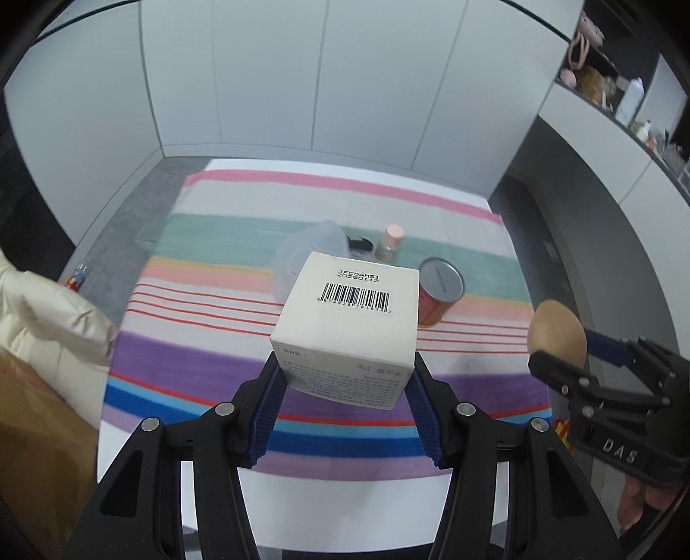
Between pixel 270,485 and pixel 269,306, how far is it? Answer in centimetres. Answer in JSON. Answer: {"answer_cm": 18.6}
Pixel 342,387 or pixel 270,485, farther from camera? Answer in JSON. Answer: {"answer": "pixel 270,485"}
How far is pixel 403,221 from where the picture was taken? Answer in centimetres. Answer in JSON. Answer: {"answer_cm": 37.8}
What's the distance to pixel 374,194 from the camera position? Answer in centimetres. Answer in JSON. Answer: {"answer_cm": 40.0}
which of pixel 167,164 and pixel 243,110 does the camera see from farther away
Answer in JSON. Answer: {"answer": "pixel 167,164"}
